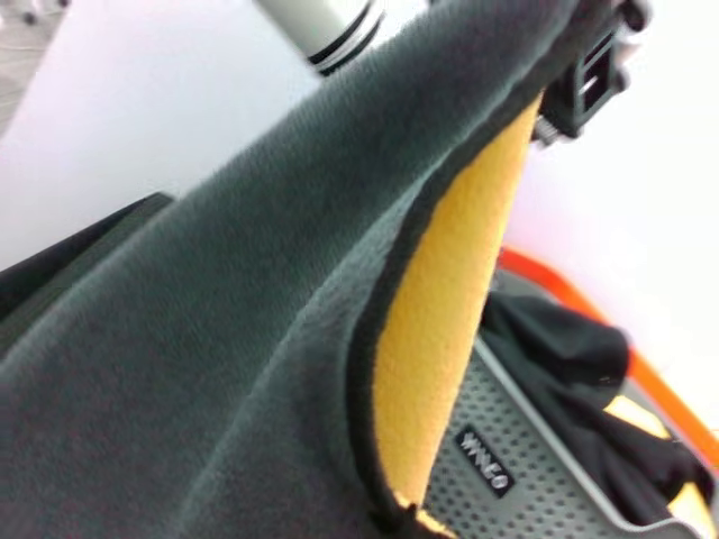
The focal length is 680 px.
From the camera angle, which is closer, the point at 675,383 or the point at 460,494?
the point at 460,494

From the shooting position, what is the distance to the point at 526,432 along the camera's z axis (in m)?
0.478

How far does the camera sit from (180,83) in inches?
27.65

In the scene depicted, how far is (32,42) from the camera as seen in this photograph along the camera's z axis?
8.742ft

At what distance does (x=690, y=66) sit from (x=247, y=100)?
0.433 m

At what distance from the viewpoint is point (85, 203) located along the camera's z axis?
0.760 metres

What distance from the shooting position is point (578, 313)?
562 millimetres

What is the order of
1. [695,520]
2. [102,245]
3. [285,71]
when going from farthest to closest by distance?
[285,71], [102,245], [695,520]

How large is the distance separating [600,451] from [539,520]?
62mm

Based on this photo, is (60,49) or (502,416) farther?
(60,49)

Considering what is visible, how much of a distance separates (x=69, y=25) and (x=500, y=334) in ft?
1.749

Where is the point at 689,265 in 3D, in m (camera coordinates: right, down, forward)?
(0.355, -0.007, 0.756)

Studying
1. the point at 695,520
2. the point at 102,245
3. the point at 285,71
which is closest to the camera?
the point at 695,520

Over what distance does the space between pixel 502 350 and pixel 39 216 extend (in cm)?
55.3

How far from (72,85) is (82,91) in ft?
0.037

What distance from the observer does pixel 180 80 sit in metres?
0.702

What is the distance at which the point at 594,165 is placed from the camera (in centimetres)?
70.3

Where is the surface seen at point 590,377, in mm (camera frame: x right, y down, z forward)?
(168, 80, 516)

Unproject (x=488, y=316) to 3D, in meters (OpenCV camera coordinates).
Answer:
(0.096, 0.035, 0.541)

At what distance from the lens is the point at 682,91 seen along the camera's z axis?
2.187 ft

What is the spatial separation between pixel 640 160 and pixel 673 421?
263mm

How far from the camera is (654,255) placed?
751mm
